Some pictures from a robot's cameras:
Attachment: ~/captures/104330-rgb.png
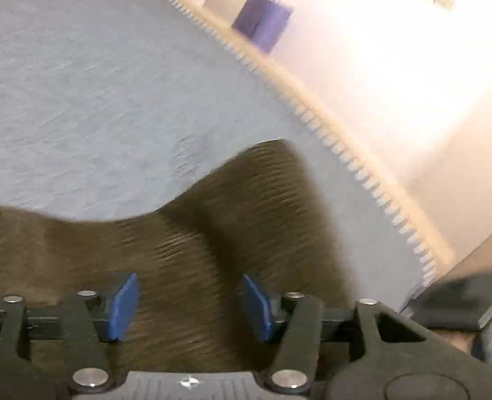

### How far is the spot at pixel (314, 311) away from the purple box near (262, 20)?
136.6 centimetres

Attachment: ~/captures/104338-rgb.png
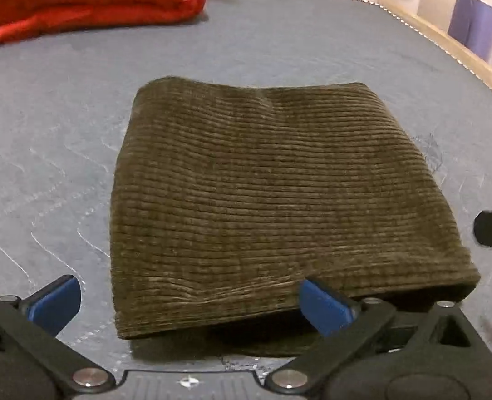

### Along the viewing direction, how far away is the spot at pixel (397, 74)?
70.0 centimetres

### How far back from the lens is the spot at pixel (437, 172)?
46.7 centimetres

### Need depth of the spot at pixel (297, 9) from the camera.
97.8 centimetres

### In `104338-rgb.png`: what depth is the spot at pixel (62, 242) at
31.0 centimetres

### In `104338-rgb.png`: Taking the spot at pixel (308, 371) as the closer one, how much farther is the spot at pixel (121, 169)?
19.5 centimetres

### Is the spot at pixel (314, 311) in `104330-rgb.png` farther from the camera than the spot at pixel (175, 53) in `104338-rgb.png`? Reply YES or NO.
NO

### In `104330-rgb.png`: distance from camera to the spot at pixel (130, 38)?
72.6 centimetres

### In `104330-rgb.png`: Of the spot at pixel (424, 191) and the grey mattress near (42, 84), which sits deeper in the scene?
the spot at pixel (424, 191)

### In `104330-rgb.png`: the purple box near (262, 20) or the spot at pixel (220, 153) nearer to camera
the spot at pixel (220, 153)

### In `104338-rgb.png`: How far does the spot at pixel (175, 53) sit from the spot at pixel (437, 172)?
53.8 centimetres

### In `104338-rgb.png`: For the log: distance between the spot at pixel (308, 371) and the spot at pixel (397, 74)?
79.0 centimetres

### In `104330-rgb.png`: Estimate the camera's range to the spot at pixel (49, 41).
53.3 centimetres

